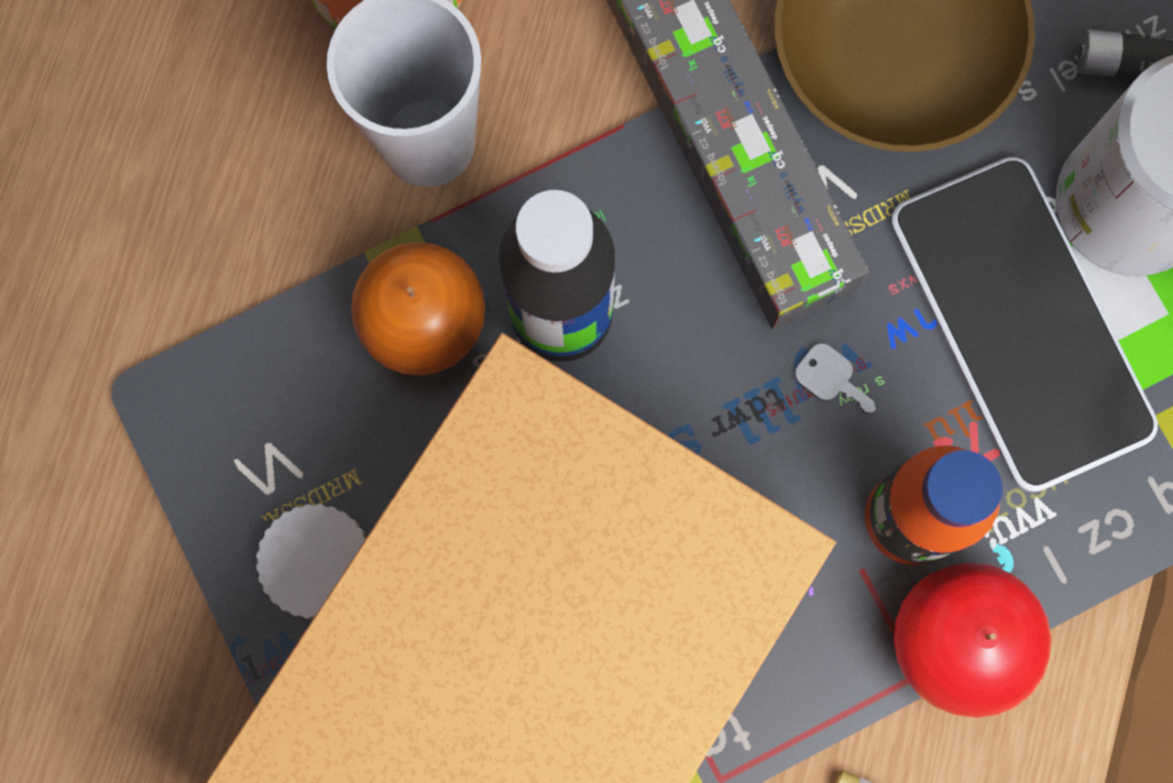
How far into the scene is the cup at pixel column 410, row 84, counting from the camera? Answer in centimeters.
Around 83.6 centimeters.
How far into the scene is the spot at column 641, row 598, counting from the camera? Answer in centimeters.
Around 72.5 centimeters.
How far into the scene is the bottle at pixel column 934, row 504, counting from the camera? Answer in centimeters.
Around 70.1 centimeters.
How far into the scene is the phone at pixel column 1023, row 324, counting from the camera? Answer in centimeters.
Around 82.7 centimeters.
How far into the scene is the spot at column 162, row 204, counting from the camera? Answer in centimeters.
Around 85.0 centimeters.
How far into the scene is the battery at pixel column 1121, row 53, counting from the camera? Answer in centimeters.
Around 83.7 centimeters.
From this vantage point, how far off is the spot at column 804, row 187? Answer in centimeters.
Estimated at 80.9 centimeters.
